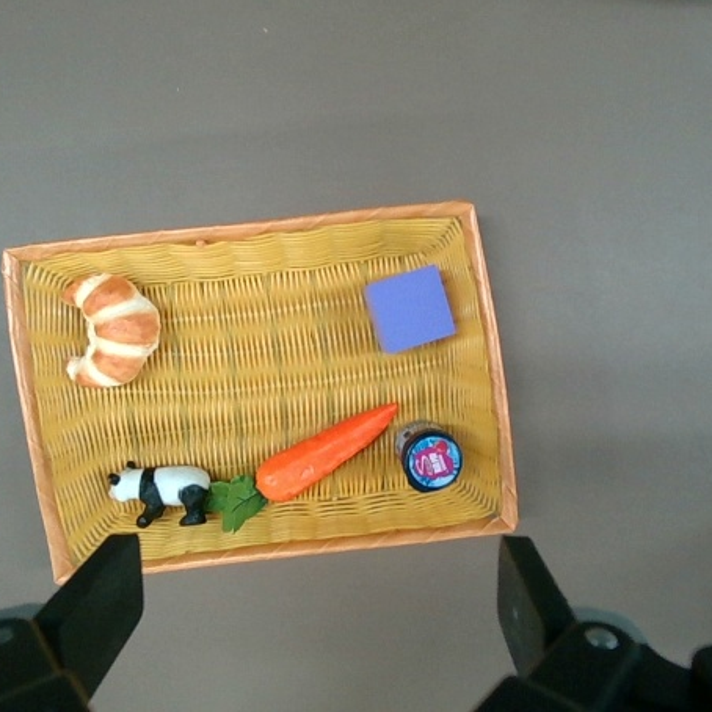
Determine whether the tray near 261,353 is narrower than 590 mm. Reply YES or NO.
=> YES
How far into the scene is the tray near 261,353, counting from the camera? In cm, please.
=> 56.3 cm
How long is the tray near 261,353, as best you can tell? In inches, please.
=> 15.6 in
